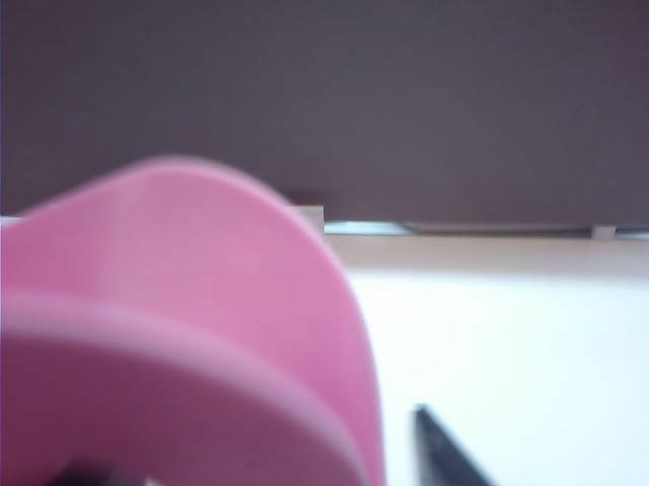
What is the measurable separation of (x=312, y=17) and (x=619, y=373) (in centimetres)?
42.4

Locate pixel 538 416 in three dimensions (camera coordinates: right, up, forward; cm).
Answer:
(13.7, -11.5, 30.5)

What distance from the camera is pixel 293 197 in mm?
583

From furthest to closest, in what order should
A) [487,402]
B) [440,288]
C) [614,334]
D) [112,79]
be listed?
[112,79] > [440,288] > [614,334] > [487,402]

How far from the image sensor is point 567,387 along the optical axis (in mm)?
329

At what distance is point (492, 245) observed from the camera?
56.3cm

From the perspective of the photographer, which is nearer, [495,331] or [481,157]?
[495,331]

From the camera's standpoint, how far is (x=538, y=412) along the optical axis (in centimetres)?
30.8

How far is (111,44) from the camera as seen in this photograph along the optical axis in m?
0.52

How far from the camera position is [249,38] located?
498 mm

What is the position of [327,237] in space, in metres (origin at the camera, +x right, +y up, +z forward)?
(-0.004, 0.006, 0.623)

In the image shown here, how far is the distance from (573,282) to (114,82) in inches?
21.75

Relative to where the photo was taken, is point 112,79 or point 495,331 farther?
point 112,79

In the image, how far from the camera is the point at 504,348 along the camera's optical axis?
0.37 meters

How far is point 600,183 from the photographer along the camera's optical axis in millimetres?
518

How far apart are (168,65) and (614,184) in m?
0.52

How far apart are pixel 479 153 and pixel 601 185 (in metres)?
0.14
